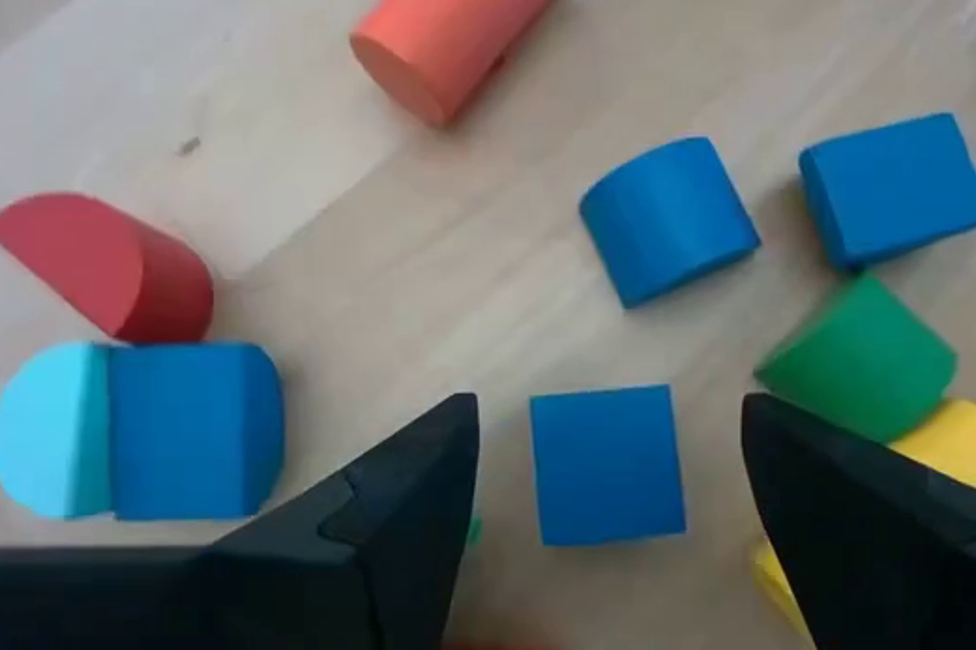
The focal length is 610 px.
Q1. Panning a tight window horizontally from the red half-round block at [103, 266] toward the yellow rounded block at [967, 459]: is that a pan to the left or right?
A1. right

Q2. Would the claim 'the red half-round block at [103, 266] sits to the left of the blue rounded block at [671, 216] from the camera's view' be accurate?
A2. yes

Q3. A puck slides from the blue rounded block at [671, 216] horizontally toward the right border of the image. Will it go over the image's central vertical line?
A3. no

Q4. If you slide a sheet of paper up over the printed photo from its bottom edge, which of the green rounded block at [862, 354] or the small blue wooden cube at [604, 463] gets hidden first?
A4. the small blue wooden cube

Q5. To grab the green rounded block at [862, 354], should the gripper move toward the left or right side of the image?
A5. right

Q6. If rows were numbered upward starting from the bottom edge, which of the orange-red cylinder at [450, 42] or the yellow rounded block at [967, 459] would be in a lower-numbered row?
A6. the yellow rounded block

